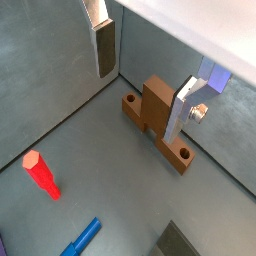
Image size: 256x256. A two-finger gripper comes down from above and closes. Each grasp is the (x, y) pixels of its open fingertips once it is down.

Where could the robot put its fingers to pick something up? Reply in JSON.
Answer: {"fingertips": [[26, 187], [52, 159]]}

